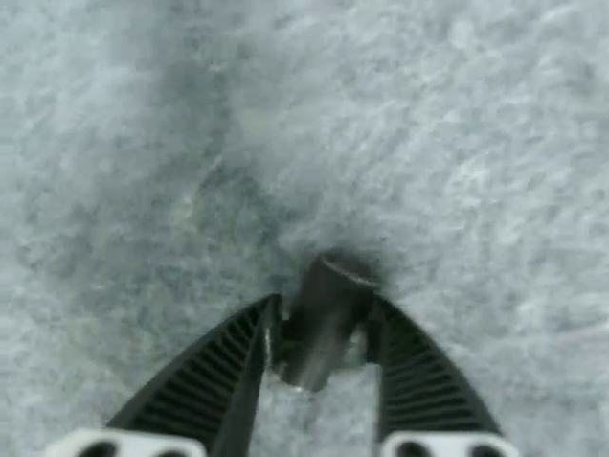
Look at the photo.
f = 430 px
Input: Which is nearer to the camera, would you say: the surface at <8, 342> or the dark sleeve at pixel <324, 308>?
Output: The dark sleeve at pixel <324, 308> sits closer.
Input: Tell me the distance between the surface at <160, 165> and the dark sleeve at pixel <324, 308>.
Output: It comes to 7.1 cm.
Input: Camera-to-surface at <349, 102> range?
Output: 12.2 cm, roughly.
